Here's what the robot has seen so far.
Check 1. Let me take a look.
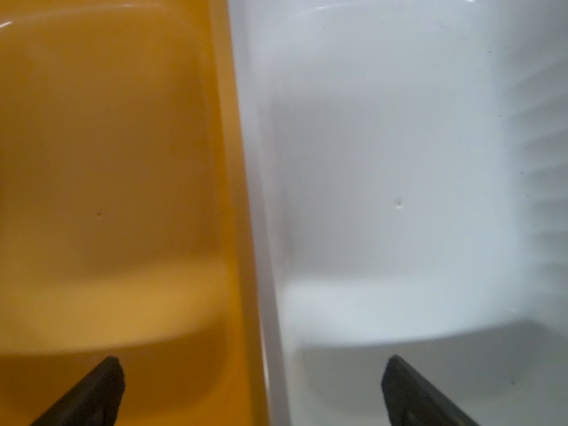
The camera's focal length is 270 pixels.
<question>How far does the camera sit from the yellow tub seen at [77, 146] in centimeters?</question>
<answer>About 13.7 centimeters.</answer>
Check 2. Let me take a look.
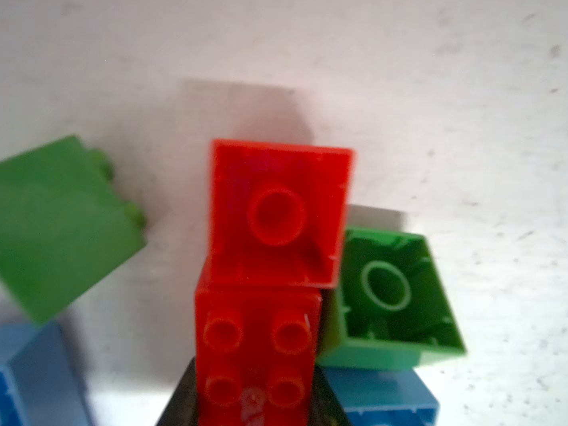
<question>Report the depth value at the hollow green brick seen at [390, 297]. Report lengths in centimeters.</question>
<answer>About 8.1 centimeters.</answer>
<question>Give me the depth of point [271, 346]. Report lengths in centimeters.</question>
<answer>About 6.5 centimeters.</answer>
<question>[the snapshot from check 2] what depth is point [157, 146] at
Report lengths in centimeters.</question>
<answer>About 7.5 centimeters.</answer>
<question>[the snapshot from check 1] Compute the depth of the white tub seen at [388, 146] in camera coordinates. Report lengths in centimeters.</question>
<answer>About 15.5 centimeters.</answer>
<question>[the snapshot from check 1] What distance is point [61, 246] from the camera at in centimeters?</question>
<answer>About 13.4 centimeters.</answer>
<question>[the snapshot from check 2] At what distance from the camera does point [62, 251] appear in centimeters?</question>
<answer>About 5.5 centimeters.</answer>
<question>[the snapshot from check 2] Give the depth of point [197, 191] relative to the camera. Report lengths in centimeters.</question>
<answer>About 8.0 centimeters.</answer>
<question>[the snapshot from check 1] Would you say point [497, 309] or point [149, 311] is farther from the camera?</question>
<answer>Point [497, 309].</answer>
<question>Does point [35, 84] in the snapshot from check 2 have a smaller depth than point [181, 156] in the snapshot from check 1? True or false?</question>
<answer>True.</answer>
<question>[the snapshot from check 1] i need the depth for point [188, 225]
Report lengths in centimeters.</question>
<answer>About 14.3 centimeters.</answer>
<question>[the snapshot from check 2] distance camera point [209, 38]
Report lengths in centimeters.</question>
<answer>About 7.2 centimeters.</answer>
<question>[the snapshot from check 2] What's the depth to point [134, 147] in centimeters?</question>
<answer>About 7.4 centimeters.</answer>
